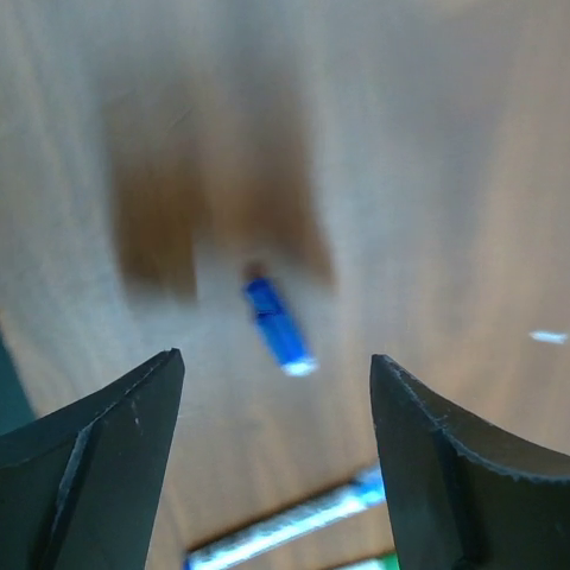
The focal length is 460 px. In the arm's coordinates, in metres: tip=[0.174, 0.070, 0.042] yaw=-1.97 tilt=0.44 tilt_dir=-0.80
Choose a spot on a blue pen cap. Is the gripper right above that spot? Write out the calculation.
Blue pen cap: pixel (280, 331)
Spot straight below the gripper: (266, 334)
Offset right in the picture ≈ 0.005 m
Offset up in the picture ≈ 0.001 m
Picture right, in the arm's axes = (cos(yaw), sin(yaw)) = (cos(-1.97), sin(-1.97)) = (-0.389, -0.921)
Picture up, in the arm's axes = (-sin(yaw), cos(yaw)) = (0.921, -0.389)
Move = offset right × picture right + offset up × picture up = 0.005 × (-0.389, -0.921) + 0.001 × (0.921, -0.389) = (-0.001, -0.005) m
Target = tip + move = (0.174, 0.070) + (-0.001, -0.005) = (0.173, 0.065) m
Length of the move = √((-0.001)² + (-0.005)²) = 0.005 m
Lined up (within 0.02 m)? 0.005 < 0.02, so yes
